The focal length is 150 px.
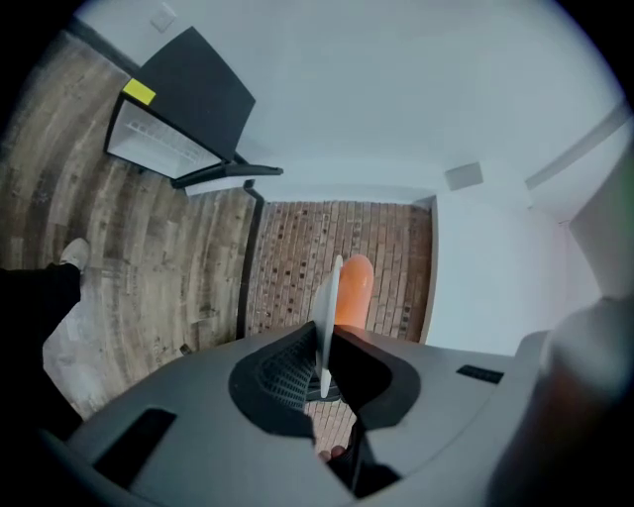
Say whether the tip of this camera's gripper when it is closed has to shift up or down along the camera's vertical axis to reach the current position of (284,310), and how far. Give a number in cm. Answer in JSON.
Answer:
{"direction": "down", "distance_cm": 38.6}

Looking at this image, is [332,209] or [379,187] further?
[332,209]

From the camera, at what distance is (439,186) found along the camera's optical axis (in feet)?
2.327

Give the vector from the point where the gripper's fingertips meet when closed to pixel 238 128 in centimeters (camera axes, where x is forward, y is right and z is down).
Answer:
(31.4, -30.6, -52.3)

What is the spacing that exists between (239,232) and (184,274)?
20.80 inches

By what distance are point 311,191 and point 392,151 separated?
1.921 ft

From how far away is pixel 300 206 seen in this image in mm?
1142

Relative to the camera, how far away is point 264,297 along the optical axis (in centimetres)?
112.1

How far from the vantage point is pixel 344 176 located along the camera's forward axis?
86.1 cm

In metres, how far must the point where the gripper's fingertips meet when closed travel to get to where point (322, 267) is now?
0.925

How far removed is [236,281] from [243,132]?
106.9cm

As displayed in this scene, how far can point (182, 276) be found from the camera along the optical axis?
691 millimetres

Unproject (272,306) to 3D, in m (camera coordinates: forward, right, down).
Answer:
(1.092, -0.345, 0.422)

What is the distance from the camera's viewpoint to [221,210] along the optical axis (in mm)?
917

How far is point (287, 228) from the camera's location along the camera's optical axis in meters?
1.143

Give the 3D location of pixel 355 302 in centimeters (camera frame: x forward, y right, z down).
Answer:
(10.9, 2.9, 3.9)

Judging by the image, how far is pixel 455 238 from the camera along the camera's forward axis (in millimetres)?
691

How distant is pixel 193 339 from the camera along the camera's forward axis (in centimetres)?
73.7

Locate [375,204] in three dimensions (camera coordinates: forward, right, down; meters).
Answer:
(0.995, 0.419, -0.343)

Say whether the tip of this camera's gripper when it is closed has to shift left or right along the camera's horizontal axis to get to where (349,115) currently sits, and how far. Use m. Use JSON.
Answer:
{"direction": "right", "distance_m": 0.137}

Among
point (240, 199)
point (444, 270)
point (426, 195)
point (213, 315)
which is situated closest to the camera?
point (444, 270)

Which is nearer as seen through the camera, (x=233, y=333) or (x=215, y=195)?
(x=215, y=195)

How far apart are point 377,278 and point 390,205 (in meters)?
0.524

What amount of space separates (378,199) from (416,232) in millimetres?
345

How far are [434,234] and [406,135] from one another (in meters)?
0.601

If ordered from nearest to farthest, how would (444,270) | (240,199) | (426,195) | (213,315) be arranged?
(444,270)
(426,195)
(213,315)
(240,199)
